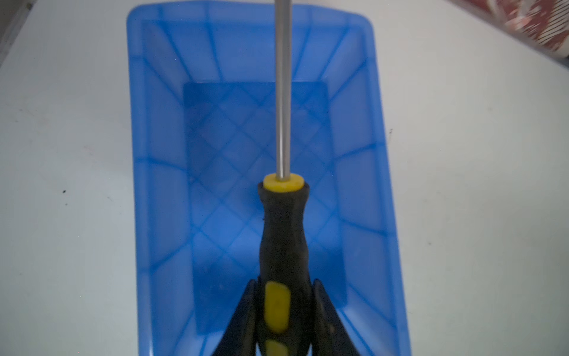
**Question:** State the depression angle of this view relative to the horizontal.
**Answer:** Around 81 degrees

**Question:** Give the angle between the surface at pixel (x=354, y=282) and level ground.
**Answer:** Around 88 degrees

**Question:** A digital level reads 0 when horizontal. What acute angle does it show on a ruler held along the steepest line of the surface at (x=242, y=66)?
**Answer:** Around 86 degrees

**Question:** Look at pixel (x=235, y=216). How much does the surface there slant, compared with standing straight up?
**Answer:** Around 89 degrees

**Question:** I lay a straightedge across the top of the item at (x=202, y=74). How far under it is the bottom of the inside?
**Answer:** Around 5.6cm

